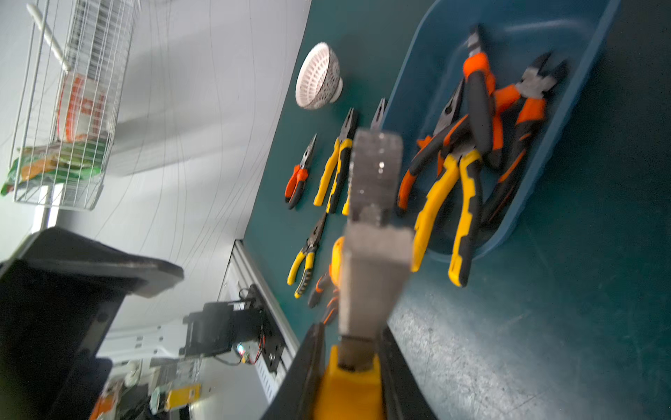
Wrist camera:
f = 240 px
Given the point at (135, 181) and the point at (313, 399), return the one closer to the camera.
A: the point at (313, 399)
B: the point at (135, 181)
A: the point at (313, 399)
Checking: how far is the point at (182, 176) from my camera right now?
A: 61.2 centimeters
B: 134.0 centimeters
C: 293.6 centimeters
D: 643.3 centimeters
A: 61.2 centimeters
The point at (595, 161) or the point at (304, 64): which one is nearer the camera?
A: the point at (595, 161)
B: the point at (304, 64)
A: the point at (595, 161)
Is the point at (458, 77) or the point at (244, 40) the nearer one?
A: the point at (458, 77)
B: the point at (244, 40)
A: the point at (458, 77)
